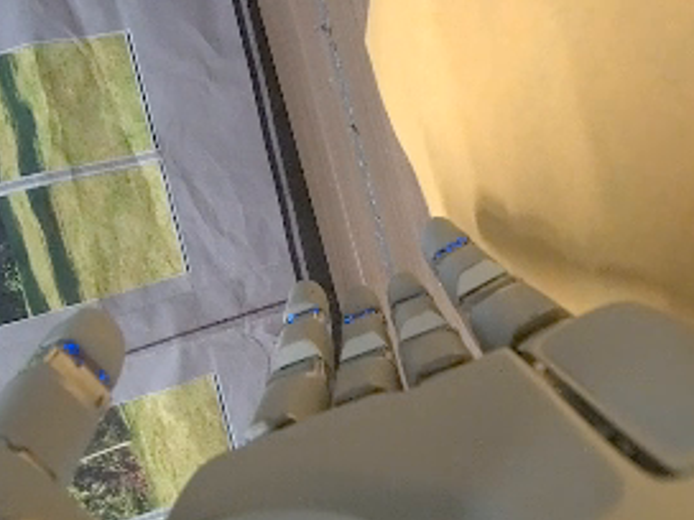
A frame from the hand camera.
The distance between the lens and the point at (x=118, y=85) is twenty-two inches.
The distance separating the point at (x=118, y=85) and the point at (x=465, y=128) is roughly eighteen inches.
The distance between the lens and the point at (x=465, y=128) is eight inches.
